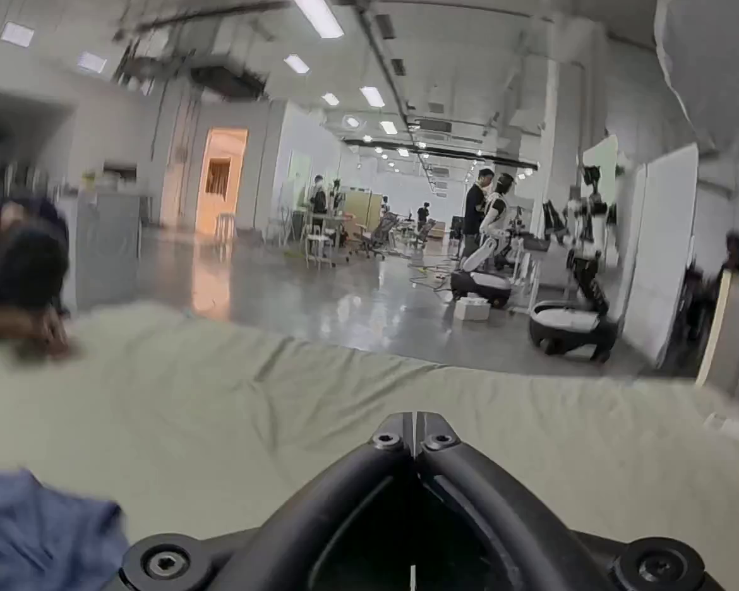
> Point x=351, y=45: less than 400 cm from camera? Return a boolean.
false
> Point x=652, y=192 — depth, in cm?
around 244.0 cm
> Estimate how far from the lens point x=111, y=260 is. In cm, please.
around 214.9 cm
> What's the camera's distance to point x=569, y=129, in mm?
around 4916 mm
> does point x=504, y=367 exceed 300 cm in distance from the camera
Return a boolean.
false
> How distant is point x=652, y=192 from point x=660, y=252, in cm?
around 62.9 cm
